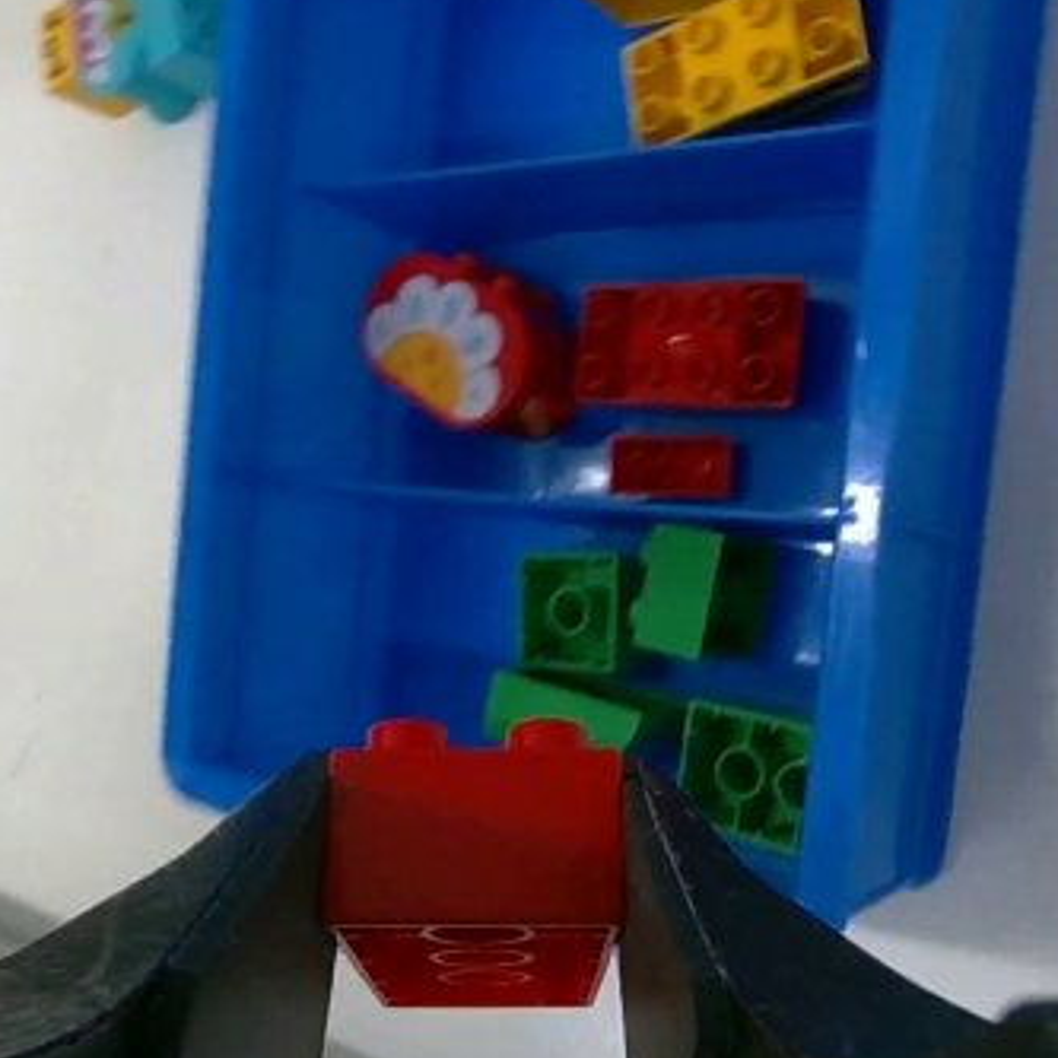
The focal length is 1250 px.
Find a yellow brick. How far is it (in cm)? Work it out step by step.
Pixel: (776, 42)
Edge pixels: (627, 90), (858, 7)
Apparent size = √((858 - 627)² + (90 - 7)²) = 245 px
Physical size ≈ 6.2 cm
Distance from the camera = focal length × physical size / apparent size = 1250 × 6.2 / 245 = 31.6 cm
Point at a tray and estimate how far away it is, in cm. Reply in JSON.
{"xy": [417, 96], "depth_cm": 38.2}
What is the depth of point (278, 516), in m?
0.359
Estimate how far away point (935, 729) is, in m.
0.295
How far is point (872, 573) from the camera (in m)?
0.232
